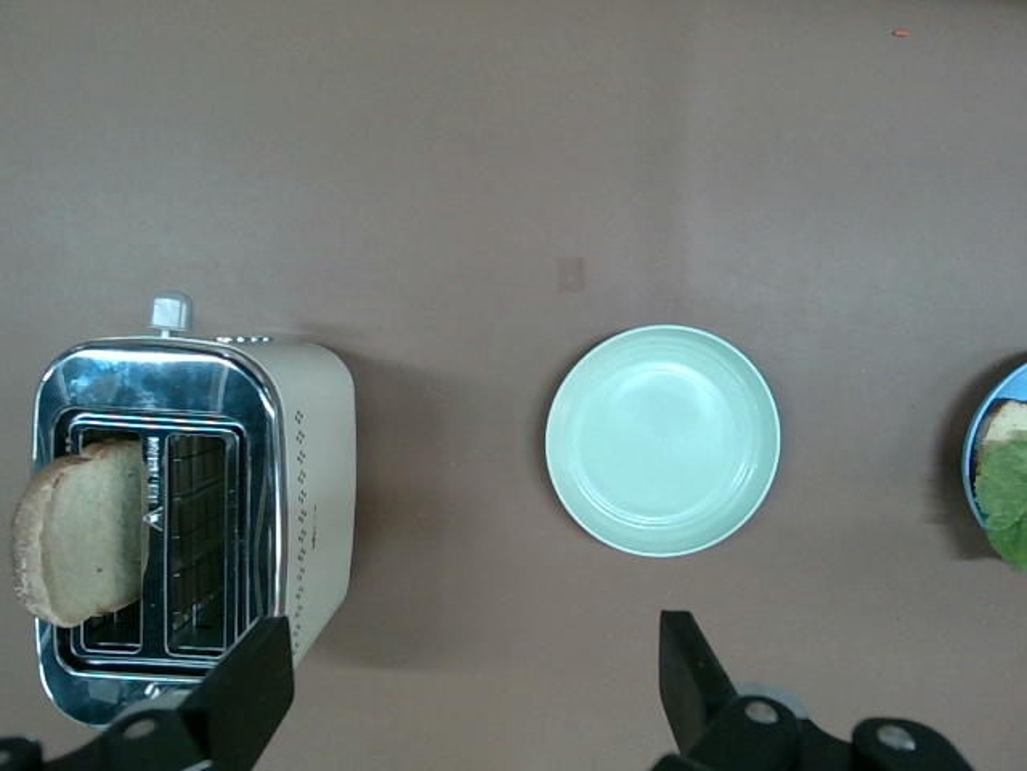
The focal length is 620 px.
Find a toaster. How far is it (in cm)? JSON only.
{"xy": [241, 424], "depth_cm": 36.7}
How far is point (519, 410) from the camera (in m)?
0.550
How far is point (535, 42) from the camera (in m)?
0.523
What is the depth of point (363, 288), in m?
0.541
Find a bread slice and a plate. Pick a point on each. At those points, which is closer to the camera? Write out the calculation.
Bread slice: at (81, 529), depth ≈ 35.3 cm
Plate: at (665, 426), depth ≈ 54.2 cm
Compare the depths: 35.3 < 54.2
Closer to the camera: bread slice
